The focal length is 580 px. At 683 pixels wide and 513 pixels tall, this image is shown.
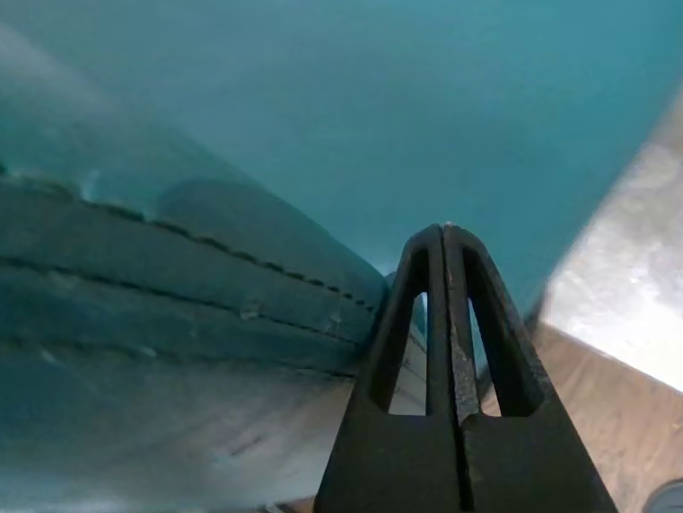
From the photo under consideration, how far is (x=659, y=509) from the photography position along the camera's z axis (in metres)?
0.688

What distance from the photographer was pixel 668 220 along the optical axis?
938 millimetres

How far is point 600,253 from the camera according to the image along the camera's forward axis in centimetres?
91.2

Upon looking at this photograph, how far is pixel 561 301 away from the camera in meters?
0.868

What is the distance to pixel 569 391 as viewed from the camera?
2.604 feet

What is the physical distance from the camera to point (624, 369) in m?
0.805

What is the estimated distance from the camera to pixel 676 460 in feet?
2.408

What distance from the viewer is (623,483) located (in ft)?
2.365

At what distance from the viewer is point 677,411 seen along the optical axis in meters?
0.768
